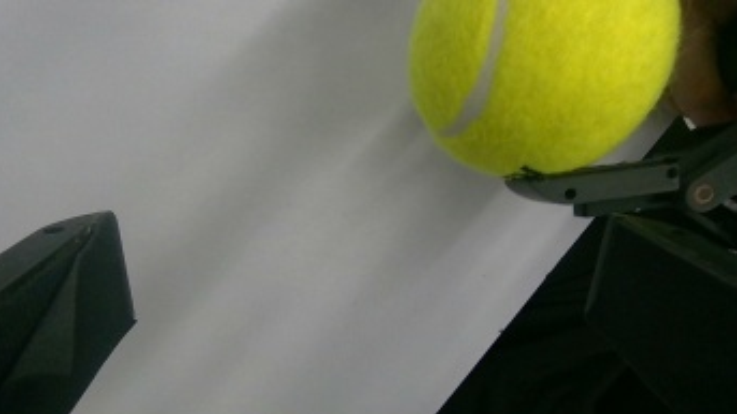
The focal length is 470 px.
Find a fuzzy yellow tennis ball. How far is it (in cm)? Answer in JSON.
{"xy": [540, 82], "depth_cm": 11.1}
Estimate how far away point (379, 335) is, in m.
0.211
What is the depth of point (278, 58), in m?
0.180
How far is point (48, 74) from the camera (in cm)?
15.7
